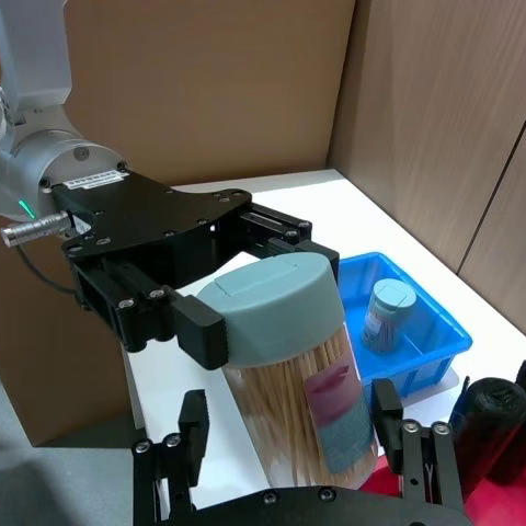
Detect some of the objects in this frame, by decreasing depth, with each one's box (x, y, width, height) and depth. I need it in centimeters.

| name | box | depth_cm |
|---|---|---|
| blue plastic basket | [339, 253, 133, 149] | 51.0 |
| small jar | [361, 278, 55, 76] | 47.9 |
| small jar | [198, 253, 180, 236] | 13.6 |

